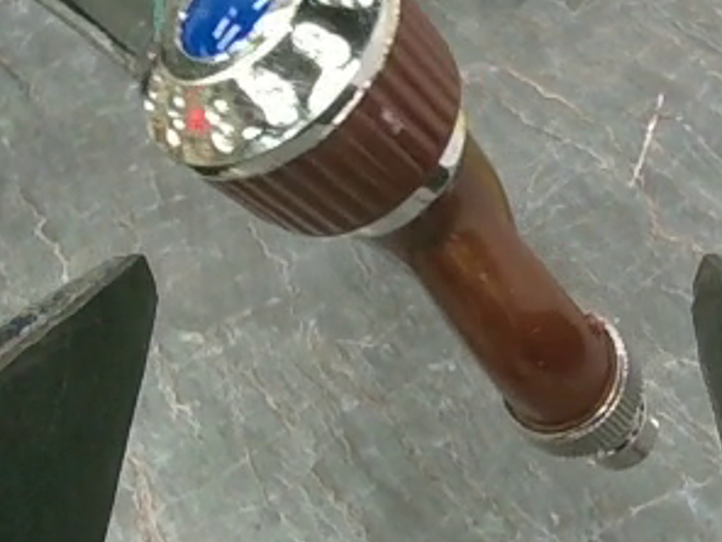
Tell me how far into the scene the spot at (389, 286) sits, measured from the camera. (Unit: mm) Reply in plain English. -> Roughly 407 millimetres from the viewpoint.
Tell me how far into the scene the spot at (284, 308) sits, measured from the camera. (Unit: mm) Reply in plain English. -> Roughly 404 millimetres from the viewpoint.
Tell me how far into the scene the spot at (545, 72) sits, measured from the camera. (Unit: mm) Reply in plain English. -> Roughly 479 millimetres from the viewpoint.
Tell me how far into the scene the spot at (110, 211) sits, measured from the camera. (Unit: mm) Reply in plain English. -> Roughly 444 millimetres from the viewpoint.
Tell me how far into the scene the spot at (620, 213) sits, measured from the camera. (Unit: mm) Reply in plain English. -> Roughly 420 millimetres from the viewpoint.
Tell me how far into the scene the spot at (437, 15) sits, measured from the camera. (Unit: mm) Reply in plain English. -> Roughly 514 millimetres from the viewpoint.
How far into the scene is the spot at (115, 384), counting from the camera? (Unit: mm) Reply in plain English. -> It's 141 millimetres away.
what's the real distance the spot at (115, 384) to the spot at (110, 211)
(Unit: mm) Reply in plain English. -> They're about 316 millimetres apart.
